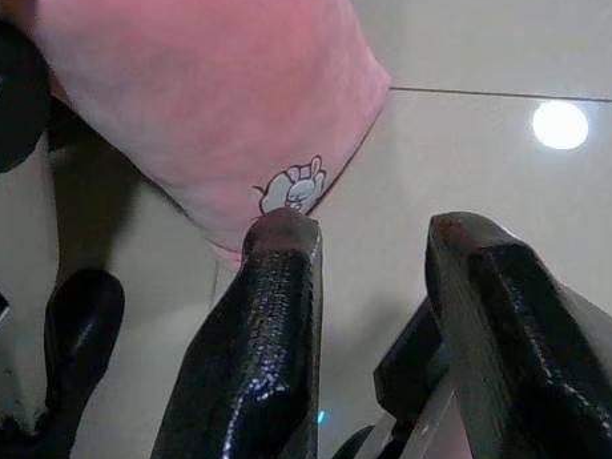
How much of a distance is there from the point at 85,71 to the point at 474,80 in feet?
1.32

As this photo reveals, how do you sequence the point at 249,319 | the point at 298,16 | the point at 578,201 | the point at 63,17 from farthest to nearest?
the point at 578,201 → the point at 298,16 → the point at 63,17 → the point at 249,319

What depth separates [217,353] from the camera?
6.3 centimetres

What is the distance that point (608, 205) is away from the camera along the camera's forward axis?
52.2 cm

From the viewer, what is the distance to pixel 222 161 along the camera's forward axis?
410mm

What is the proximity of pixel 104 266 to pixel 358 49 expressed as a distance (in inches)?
13.85

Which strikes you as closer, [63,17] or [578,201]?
[63,17]

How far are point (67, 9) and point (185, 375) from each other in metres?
0.28

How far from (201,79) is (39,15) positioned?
3.84 inches

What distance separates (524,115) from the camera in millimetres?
556

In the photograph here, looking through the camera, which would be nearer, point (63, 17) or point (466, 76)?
point (63, 17)

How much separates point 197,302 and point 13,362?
17.8 centimetres

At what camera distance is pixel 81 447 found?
21.78 inches

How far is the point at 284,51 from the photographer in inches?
14.54

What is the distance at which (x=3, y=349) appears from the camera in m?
0.41

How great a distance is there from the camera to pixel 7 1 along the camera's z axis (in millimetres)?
281

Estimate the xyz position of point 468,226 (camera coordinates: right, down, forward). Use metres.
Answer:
(0.026, 0.000, 0.085)

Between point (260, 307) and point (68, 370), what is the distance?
0.55 m

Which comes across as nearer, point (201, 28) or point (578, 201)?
point (201, 28)

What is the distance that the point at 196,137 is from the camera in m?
0.38

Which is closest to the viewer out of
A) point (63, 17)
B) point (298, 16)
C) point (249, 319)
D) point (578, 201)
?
point (249, 319)

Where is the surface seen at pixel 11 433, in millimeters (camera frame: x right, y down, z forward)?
(-278, 191, 543)

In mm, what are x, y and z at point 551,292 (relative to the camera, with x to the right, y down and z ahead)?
(30, 8, 66)
